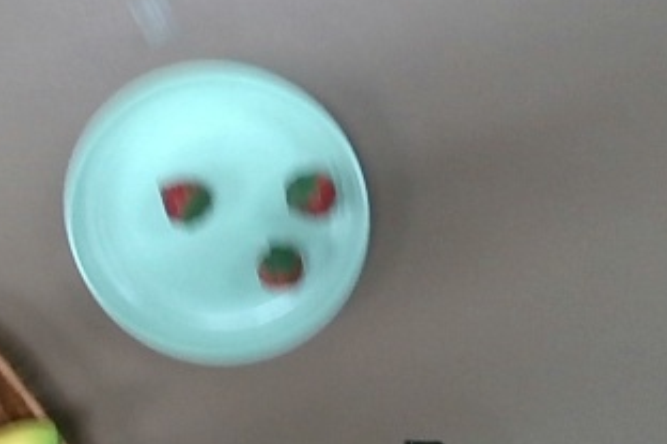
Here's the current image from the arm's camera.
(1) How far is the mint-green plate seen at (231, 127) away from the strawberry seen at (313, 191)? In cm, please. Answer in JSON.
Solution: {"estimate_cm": 6.9}
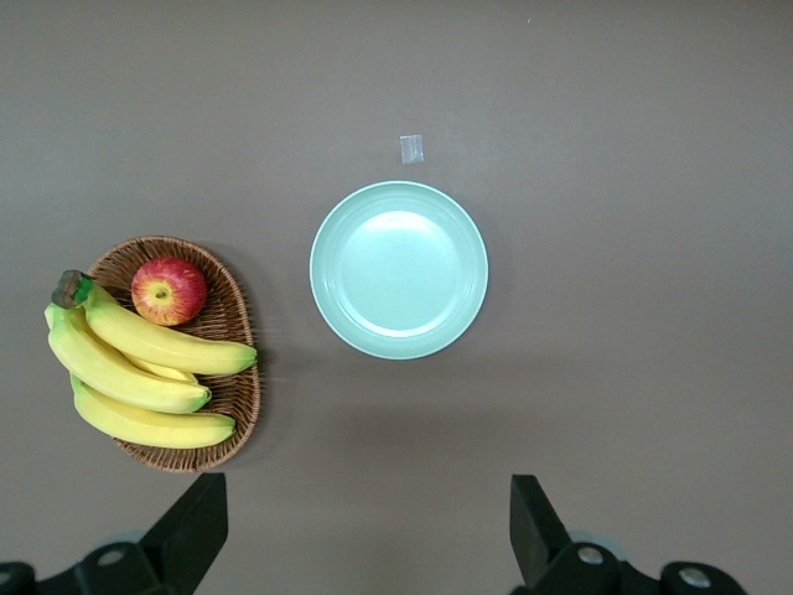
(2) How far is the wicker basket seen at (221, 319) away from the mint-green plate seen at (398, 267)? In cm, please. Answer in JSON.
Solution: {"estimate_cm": 21.9}
